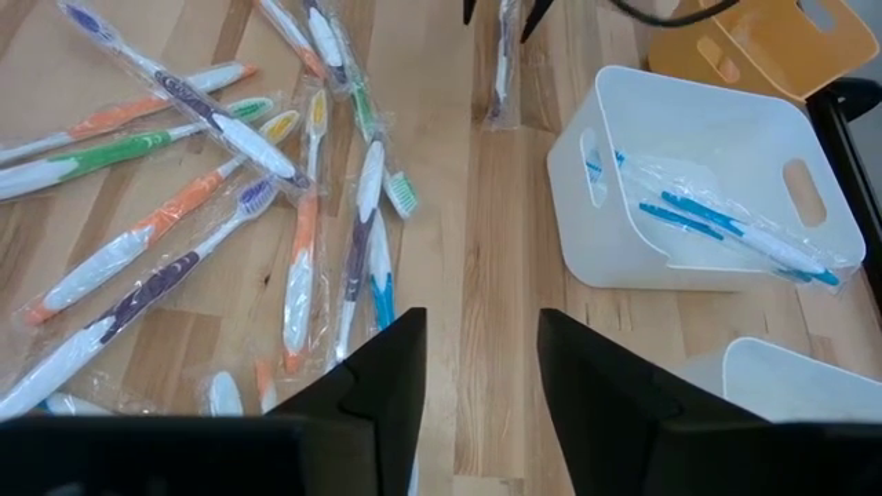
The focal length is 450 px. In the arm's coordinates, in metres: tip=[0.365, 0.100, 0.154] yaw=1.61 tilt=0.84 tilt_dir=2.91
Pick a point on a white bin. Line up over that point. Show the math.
White bin: pixel (648, 115)
Spot straight below the gripper: (378, 403)
Error right in the picture: about 0.191 m
Error up in the picture: about 0.215 m
Picture right, in the arm's axes = (cos(yaw), sin(yaw)) = (cos(1.61), sin(1.61)) = (-0.039, 0.999)
Picture up, in the arm's axes = (-sin(yaw), cos(yaw)) = (-0.999, -0.039)
Move = error right * picture right + error up * picture up = 0.191 * (-0.039, 0.999) + 0.215 * (-0.999, -0.039) = (-0.222, 0.182) m
Target = tip + move = (0.365, 0.100) + (-0.222, 0.182) = (0.143, 0.282) m
Length of the move = sqrt((-0.222)^2 + 0.182^2) = 0.287 m
Lined up before moving (within 0.02 m)? 0.287 >= 0.02, so no
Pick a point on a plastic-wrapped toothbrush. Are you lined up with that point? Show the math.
Plastic-wrapped toothbrush: pixel (243, 139)
Spot straight below the gripper: (378, 403)
Error right in the picture: about -0.094 m
Error up in the picture: about 0.145 m
Picture right, in the arm's axes = (cos(yaw), sin(yaw)) = (cos(1.61), sin(1.61)) = (-0.039, 0.999)
Picture up, in the arm's axes = (-sin(yaw), cos(yaw)) = (-0.999, -0.039)
Move = error right * picture right + error up * picture up = -0.094 * (-0.039, 0.999) + 0.145 * (-0.999, -0.039) = (-0.141, -0.100) m
Target = tip + move = (0.365, 0.100) + (-0.141, -0.100) = (0.224, 0.000) m
Length of the move = sqrt((-0.141)^2 + (-0.100)^2) = 0.173 m
Lined up (within 0.02 m)? 0.173 >= 0.02, so no
